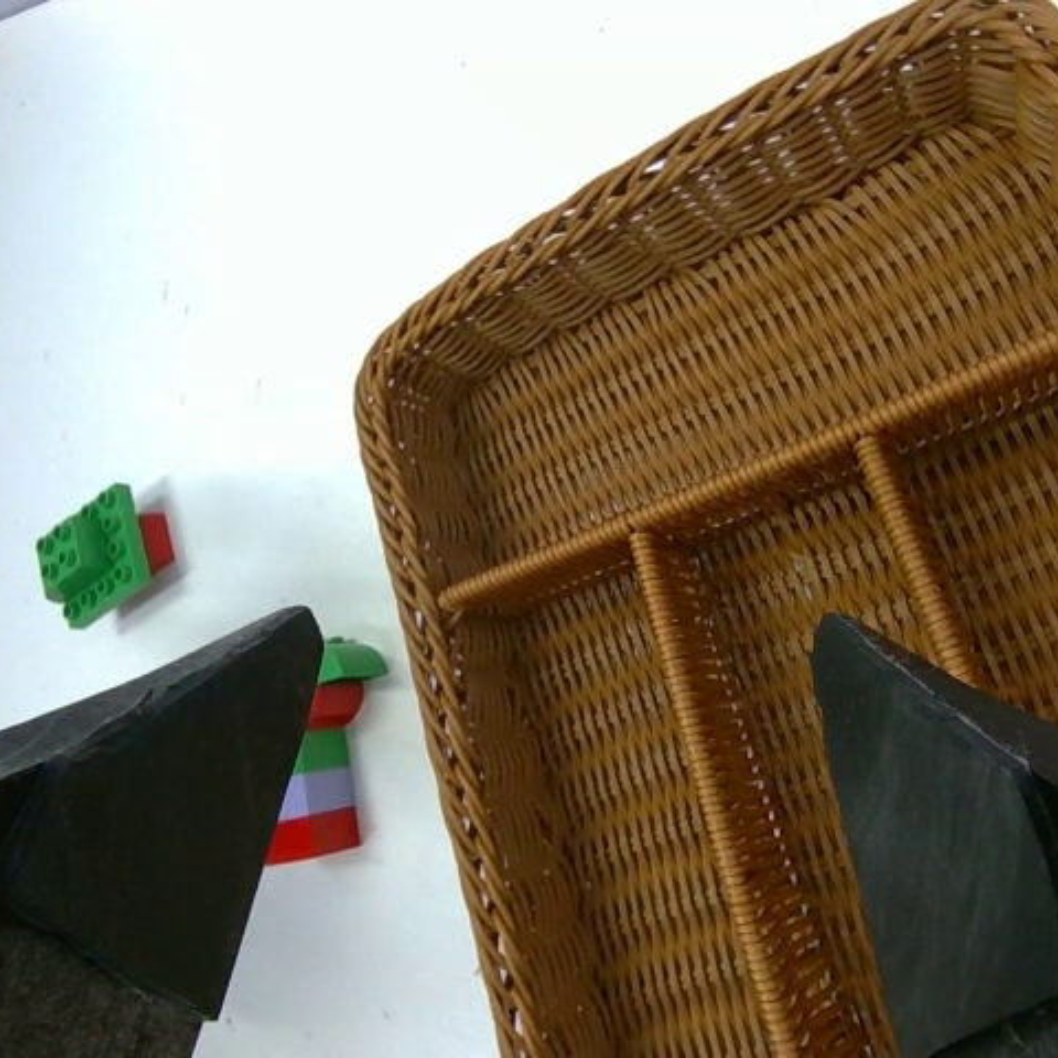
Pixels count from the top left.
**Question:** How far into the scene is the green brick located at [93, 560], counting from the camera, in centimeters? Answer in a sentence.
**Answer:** From the viewpoint of this photo, the green brick located at [93, 560] is 47.8 cm away.

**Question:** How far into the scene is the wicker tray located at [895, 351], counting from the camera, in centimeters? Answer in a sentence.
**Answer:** From the viewpoint of this photo, the wicker tray located at [895, 351] is 32.2 cm away.

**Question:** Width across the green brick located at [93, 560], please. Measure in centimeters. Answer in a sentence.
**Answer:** Width-wise, the green brick located at [93, 560] comes in at 6.3 cm.

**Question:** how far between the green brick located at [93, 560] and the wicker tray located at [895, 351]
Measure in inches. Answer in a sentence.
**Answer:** The estimated distance from the wicker tray located at [895, 351] to the green brick located at [93, 560] is 16.9 in.

